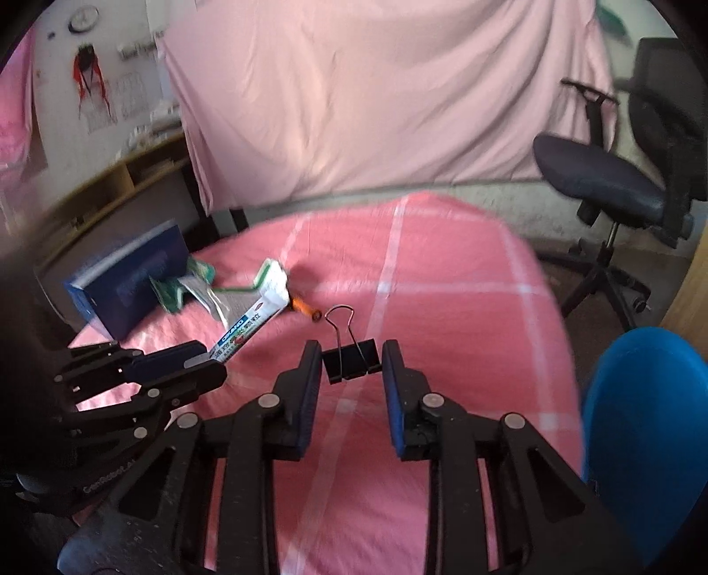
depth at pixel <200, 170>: 1034 mm
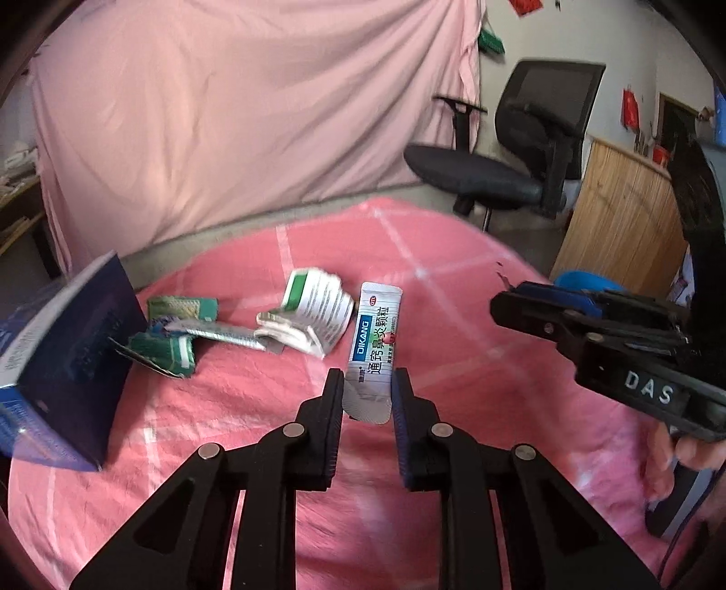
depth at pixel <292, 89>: 726 mm
